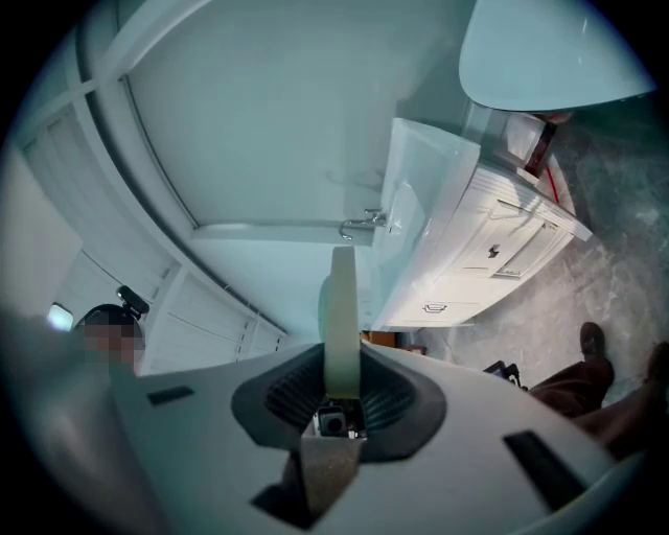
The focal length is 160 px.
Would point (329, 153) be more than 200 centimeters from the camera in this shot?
No
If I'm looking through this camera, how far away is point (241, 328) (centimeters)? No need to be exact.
Approx. 265 centimeters
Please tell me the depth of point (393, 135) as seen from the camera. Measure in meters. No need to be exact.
Approx. 0.54 meters
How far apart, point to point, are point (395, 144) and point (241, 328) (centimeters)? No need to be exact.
Approx. 345 centimeters
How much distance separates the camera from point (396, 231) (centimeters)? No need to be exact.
Approx. 81 centimeters
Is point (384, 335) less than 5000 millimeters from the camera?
Yes
